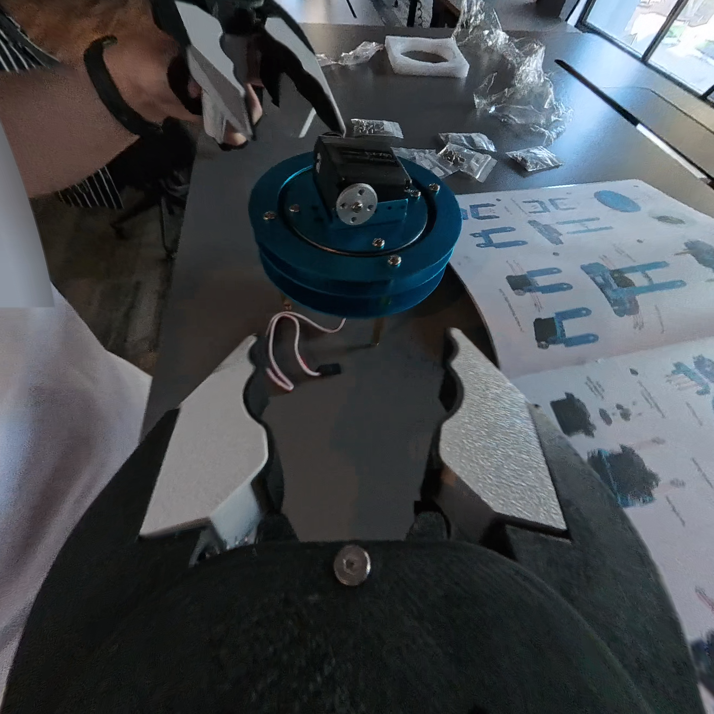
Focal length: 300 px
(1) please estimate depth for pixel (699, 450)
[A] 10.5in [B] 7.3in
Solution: [B]
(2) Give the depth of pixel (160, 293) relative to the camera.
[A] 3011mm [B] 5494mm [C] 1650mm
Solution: [C]
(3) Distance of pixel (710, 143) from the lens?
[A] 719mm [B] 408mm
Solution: [B]
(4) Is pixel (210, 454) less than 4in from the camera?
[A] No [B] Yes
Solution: [B]
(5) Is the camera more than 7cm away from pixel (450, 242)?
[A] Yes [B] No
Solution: [A]
